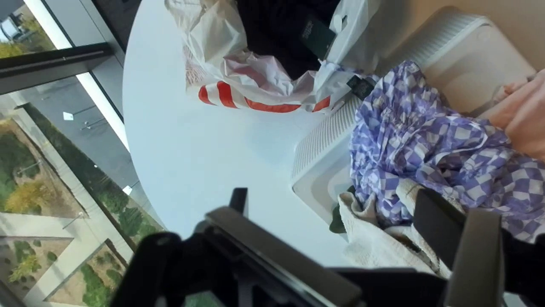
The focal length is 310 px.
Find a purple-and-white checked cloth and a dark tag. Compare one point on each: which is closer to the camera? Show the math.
Purple-and-white checked cloth: at (436, 147), depth ≈ 38.8 cm
Dark tag: at (316, 36), depth ≈ 46.1 cm
Compare the depths: 38.8 < 46.1
Closer to the camera: purple-and-white checked cloth
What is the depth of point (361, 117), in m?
0.41
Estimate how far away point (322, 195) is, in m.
0.52
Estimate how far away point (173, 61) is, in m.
0.64
